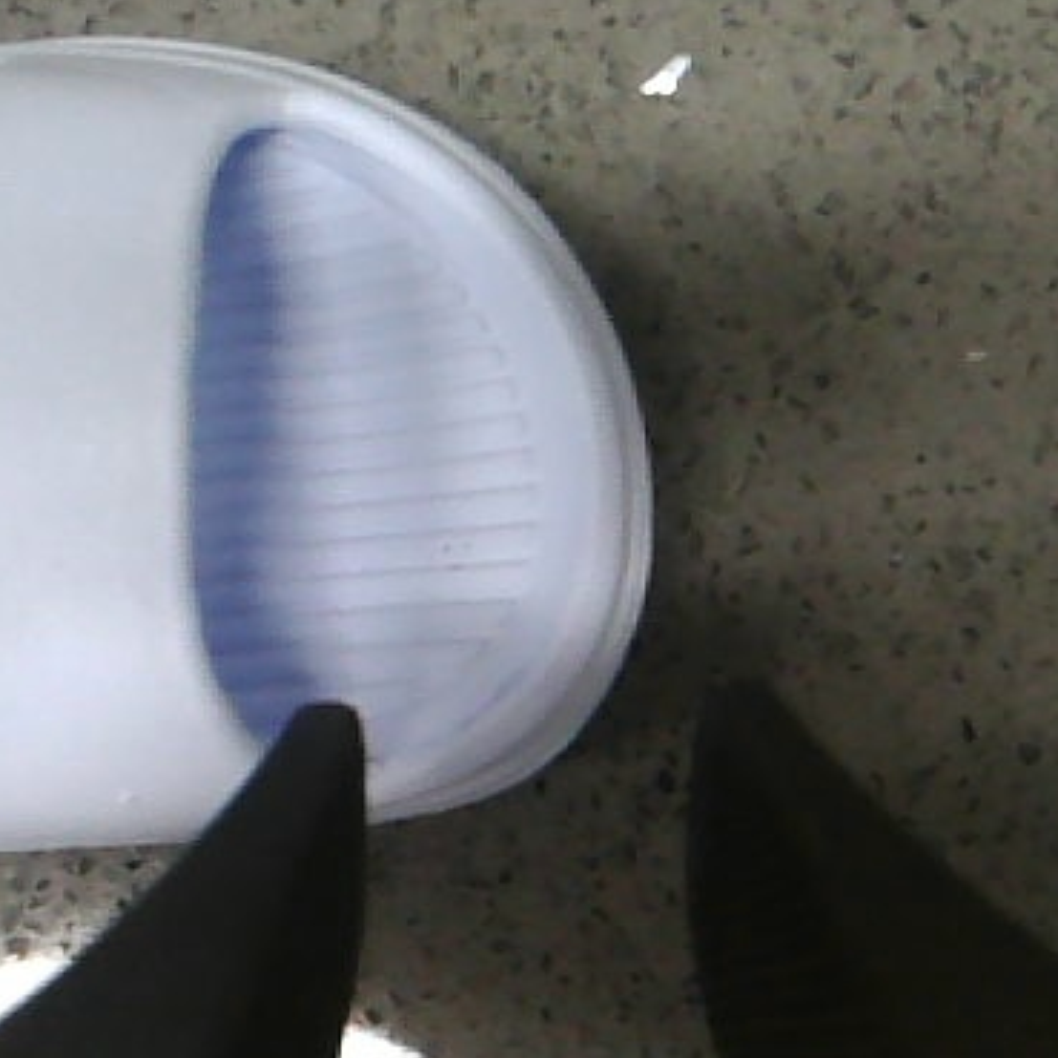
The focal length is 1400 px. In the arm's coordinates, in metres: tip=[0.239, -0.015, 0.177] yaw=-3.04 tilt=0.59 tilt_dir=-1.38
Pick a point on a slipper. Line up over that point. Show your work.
Slipper: pixel (93, 402)
Going straight down, the gripper lands at: (569, 775)
Offset right in the image ≈ -0.045 m
Offset up in the image ≈ 0.039 m
Image right, in the arm's axes = (cos(yaw), sin(yaw)) = (cos(-3.04), sin(-3.04)) = (-0.995, -0.101)
Image up, in the arm's axes = (-sin(yaw), cos(yaw)) = (0.101, -0.995)
Move = offset right × image right + offset up × image up = -0.045 × (-0.995, -0.101) + 0.039 × (0.101, -0.995) = (0.049, -0.034) m
Goal = tip + move = (0.239, -0.015) + (0.049, -0.034) = (0.288, -0.049) m
Length of the move = √(0.049² + (-0.034)²) = 0.060 m
Lined up before the move (within 0.02 m)? 0.060 ≥ 0.02, so no
